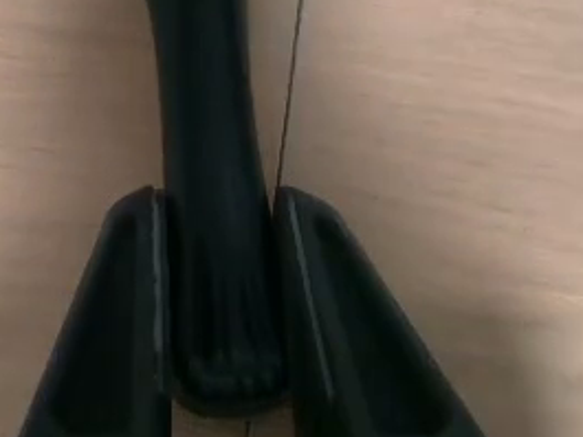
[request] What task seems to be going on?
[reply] Gripping a black handle
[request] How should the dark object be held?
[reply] Firmly, with a jaw on each side
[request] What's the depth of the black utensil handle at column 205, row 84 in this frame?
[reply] ~5.0 in.
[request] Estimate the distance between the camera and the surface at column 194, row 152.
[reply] ~4.8 in.
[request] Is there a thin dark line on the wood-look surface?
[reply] Yes, a thin dark line runs along the wood-look surface.
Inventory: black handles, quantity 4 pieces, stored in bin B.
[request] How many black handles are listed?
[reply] The inventory lists 4 pieces.
